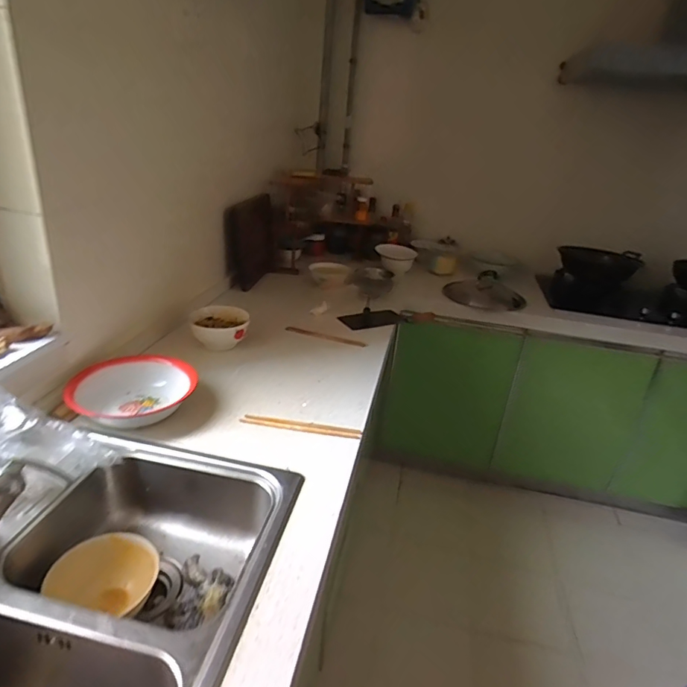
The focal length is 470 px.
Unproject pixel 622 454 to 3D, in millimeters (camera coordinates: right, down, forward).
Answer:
(1133, 449, 1907)

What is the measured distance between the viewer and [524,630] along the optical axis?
4.528 feet

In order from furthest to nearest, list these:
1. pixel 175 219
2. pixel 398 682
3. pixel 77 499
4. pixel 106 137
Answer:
pixel 175 219
pixel 106 137
pixel 398 682
pixel 77 499

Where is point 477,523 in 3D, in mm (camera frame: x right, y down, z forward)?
(470, 632, 1650)

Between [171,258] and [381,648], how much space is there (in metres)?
1.433

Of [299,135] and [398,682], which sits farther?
[299,135]

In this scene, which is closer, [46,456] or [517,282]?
[46,456]

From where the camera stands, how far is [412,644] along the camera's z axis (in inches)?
51.70

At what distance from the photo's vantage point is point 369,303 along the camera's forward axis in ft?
4.873

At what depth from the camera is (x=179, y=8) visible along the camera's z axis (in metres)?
1.526

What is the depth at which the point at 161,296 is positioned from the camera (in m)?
1.707

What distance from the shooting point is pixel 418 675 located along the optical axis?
1258 millimetres

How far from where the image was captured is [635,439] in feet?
6.095

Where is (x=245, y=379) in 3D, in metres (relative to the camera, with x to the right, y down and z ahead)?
(-0.222, 0.082, 1.062)

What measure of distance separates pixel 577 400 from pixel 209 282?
152.4 cm

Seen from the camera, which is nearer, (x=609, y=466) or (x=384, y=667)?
(x=384, y=667)

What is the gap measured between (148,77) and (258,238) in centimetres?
65.6

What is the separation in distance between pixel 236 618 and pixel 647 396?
1.722 metres

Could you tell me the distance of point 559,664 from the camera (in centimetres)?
131.1

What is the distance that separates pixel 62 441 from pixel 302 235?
1.291 meters

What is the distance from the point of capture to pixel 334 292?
4.895 feet

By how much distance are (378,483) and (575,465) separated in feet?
2.905

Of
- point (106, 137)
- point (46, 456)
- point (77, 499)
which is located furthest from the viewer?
point (106, 137)
